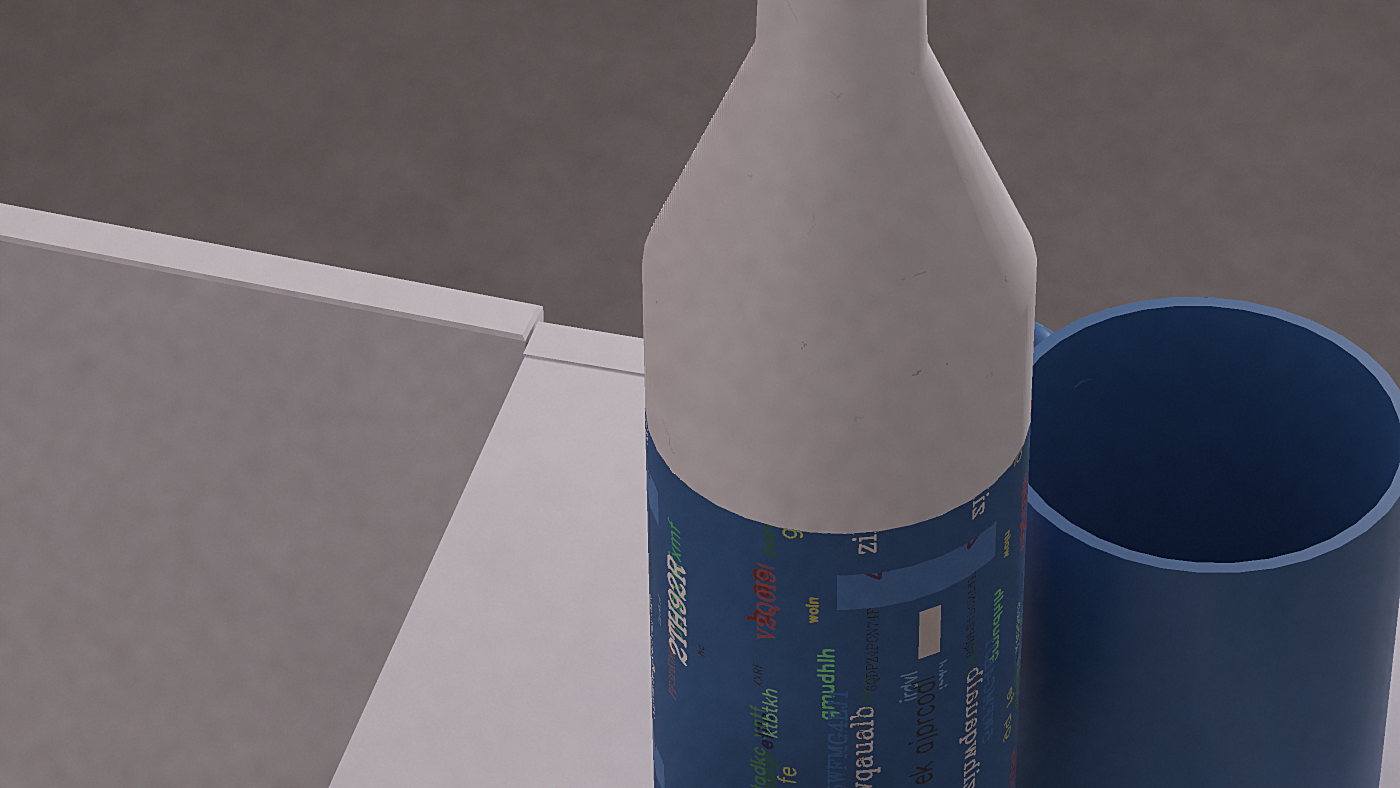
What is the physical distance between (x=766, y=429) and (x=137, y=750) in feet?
1.559

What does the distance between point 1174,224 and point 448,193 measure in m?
0.431

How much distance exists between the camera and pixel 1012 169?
2981mm

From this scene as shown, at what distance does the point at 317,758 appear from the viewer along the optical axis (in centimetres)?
135.4

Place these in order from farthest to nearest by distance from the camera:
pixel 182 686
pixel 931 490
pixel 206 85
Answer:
pixel 206 85 → pixel 182 686 → pixel 931 490

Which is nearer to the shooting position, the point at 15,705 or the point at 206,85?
the point at 15,705

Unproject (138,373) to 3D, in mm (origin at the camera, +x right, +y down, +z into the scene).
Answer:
(-144, -5, 1280)

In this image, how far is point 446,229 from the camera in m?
2.943

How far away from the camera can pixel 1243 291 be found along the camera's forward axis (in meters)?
2.891

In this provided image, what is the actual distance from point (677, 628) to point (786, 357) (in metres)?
0.086

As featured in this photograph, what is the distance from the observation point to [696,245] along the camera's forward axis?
0.936 m

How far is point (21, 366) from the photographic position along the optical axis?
1.292m

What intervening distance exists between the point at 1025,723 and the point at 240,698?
33.6cm

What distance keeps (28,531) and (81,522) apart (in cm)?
1.8

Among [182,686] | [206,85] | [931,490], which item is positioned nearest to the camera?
[931,490]

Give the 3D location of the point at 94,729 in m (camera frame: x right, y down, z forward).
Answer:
(-0.167, 0.093, 1.374)

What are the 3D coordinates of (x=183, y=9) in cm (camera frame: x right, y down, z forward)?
(-32.3, -24.0, 311.3)

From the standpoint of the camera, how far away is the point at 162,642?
1343 mm

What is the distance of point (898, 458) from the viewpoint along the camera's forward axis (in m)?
0.942

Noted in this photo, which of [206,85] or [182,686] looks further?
[206,85]

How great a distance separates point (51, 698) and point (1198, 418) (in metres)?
0.401

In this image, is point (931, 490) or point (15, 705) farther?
point (15, 705)

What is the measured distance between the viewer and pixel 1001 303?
0.940 meters
